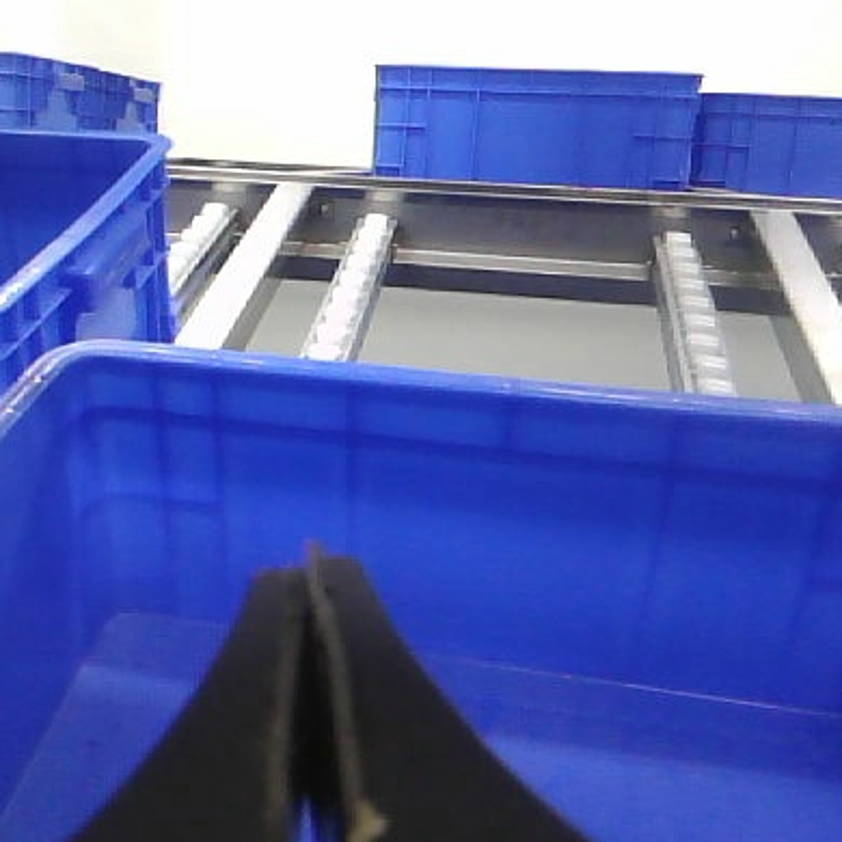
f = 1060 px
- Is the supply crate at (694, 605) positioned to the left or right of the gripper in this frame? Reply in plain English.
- With the gripper as reference, the supply crate at (694, 605) sits to the right.
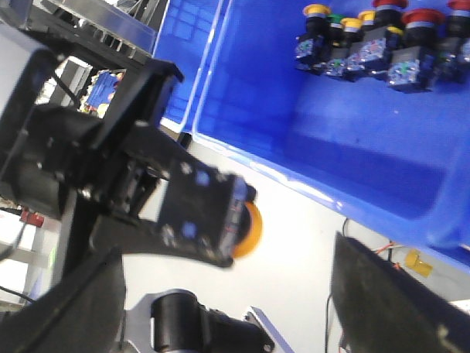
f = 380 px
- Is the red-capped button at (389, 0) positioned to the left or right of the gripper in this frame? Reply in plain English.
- With the gripper as reference, the red-capped button at (389, 0) sits to the right.
